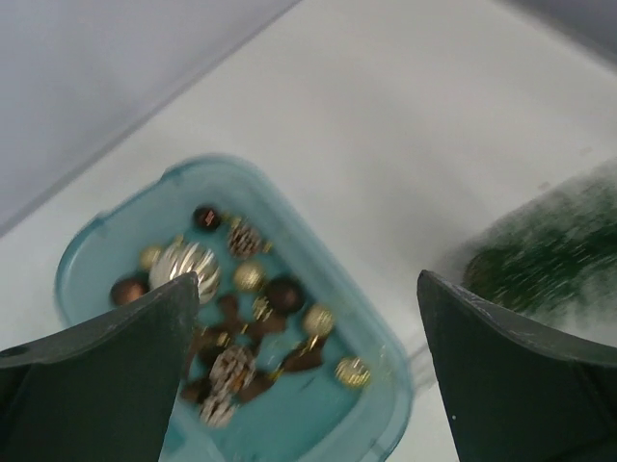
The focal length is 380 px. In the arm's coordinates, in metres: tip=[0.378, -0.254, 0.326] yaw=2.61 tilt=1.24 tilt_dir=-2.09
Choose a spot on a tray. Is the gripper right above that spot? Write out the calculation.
Tray: at (309, 419)
Spot straight below the gripper: (318, 341)
Gap right in the image ≈ -0.011 m
Gap up in the image ≈ -0.083 m
Image right, in the arm's axes = (cos(yaw), sin(yaw)) = (cos(2.61), sin(2.61)) = (-0.862, 0.507)
Image up, in the arm's axes = (-sin(yaw), cos(yaw)) = (-0.507, -0.862)
Move = gap right × image right + gap up × image up = -0.011 × (-0.862, 0.507) + (-0.083) × (-0.507, -0.862) = (0.052, 0.066) m
New position = tip + move = (0.378, -0.254) + (0.052, 0.066) = (0.430, -0.188) m
Length of the move = √(0.052² + 0.066²) = 0.084 m
Lined up (within 0.02 m)? 0.084 ≥ 0.02, so no
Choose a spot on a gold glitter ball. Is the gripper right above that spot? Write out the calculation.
Gold glitter ball: at (318, 322)
Spot straight below the gripper: (318, 341)
Gap right in the image ≈ 0.001 m
Gap up in the image ≈ 0.019 m
Image right, in the arm's axes = (cos(yaw), sin(yaw)) = (cos(2.61), sin(2.61)) = (-0.862, 0.507)
Image up, in the arm's axes = (-sin(yaw), cos(yaw)) = (-0.507, -0.862)
Move = gap right × image right + gap up × image up = 0.001 × (-0.862, 0.507) + 0.019 × (-0.507, -0.862) = (-0.010, -0.016) m
New position = tip + move = (0.378, -0.254) + (-0.010, -0.016) = (0.368, -0.270) m
Length of the move = √((-0.010)² + (-0.016)²) = 0.019 m
Lined up (within 0.02 m)? 0.019 < 0.02, so yes
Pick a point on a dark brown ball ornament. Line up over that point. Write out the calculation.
Dark brown ball ornament: at (206, 218)
Spot straight below the gripper: (318, 341)
Gap right in the image ≈ -0.135 m
Gap up in the image ≈ 0.142 m
Image right, in the arm's axes = (cos(yaw), sin(yaw)) = (cos(2.61), sin(2.61)) = (-0.862, 0.507)
Image up, in the arm's axes = (-sin(yaw), cos(yaw)) = (-0.507, -0.862)
Move = gap right × image right + gap up × image up = -0.135 × (-0.862, 0.507) + 0.142 × (-0.507, -0.862) = (0.044, -0.191) m
New position = tip + move = (0.378, -0.254) + (0.044, -0.191) = (0.422, -0.445) m
Length of the move = √(0.044² + (-0.191)²) = 0.196 m
Lined up before moving (within 0.02 m)? 0.196 ≥ 0.02, so no
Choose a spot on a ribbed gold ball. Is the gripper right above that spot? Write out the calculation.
Ribbed gold ball: at (249, 274)
Spot straight below the gripper: (318, 341)
Gap right in the image ≈ -0.079 m
Gap up in the image ≈ 0.073 m
Image right, in the arm's axes = (cos(yaw), sin(yaw)) = (cos(2.61), sin(2.61)) = (-0.862, 0.507)
Image up, in the arm's axes = (-sin(yaw), cos(yaw)) = (-0.507, -0.862)
Move = gap right × image right + gap up × image up = -0.079 × (-0.862, 0.507) + 0.073 × (-0.507, -0.862) = (0.031, -0.103) m
New position = tip + move = (0.378, -0.254) + (0.031, -0.103) = (0.409, -0.357) m
Length of the move = √(0.031² + (-0.103)²) = 0.108 m
Lined up (within 0.02 m)? 0.108 ≥ 0.02, so no
